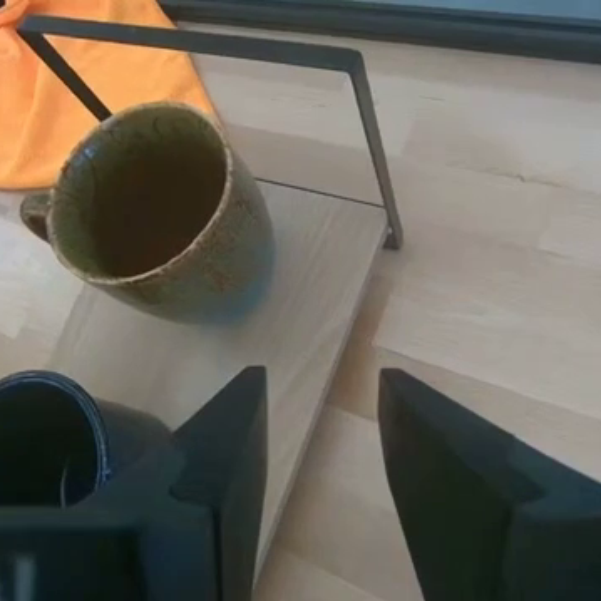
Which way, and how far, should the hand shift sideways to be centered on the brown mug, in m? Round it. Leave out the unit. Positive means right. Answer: -0.09
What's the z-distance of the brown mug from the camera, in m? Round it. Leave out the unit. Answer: 0.33
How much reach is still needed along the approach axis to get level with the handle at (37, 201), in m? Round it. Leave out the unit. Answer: 0.21
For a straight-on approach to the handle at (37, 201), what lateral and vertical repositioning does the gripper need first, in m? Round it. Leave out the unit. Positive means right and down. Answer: -0.15, +0.00
